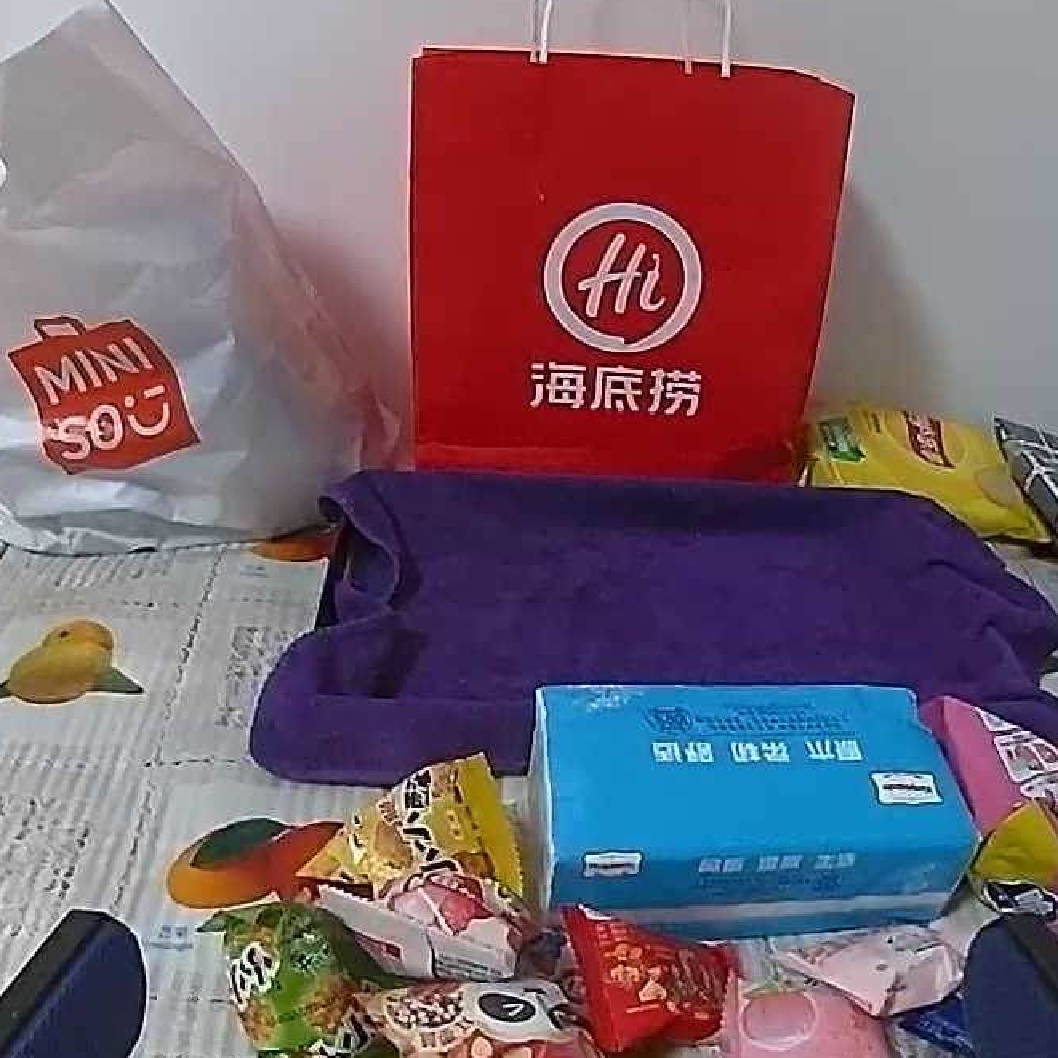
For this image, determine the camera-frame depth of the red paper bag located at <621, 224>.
18.9 in

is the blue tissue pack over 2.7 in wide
yes

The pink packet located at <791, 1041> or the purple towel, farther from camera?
the purple towel

